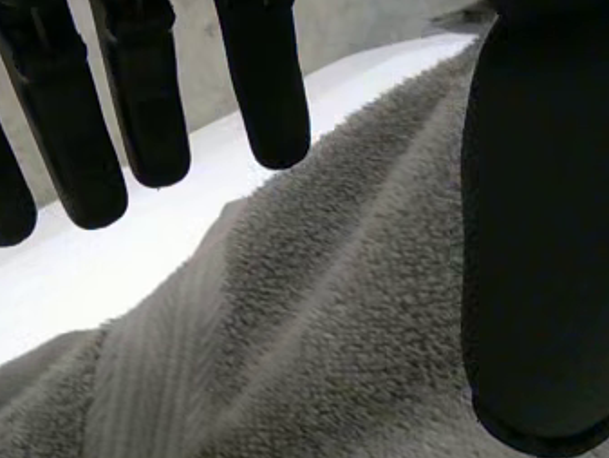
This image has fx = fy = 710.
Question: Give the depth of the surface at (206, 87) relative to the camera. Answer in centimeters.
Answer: 91.8 cm

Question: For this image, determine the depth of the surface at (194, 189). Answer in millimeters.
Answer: 657 mm

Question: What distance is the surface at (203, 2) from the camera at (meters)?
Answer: 0.911 m

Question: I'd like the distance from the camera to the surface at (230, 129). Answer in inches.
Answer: 33.7 in

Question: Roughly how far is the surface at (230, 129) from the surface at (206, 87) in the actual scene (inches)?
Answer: 3.7 in

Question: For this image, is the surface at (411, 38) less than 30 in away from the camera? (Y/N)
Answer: N

